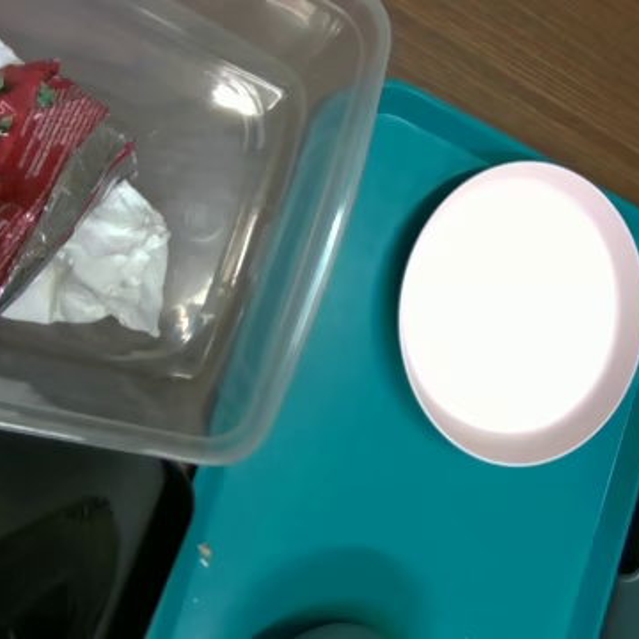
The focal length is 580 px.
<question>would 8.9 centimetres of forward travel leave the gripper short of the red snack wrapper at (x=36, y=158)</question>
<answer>Yes.</answer>
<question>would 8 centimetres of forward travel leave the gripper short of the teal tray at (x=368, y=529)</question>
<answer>Yes.</answer>
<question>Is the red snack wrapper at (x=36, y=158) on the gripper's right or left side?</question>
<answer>Left.</answer>
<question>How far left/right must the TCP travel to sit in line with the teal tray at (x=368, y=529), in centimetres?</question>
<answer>1.7 centimetres to the left.</answer>
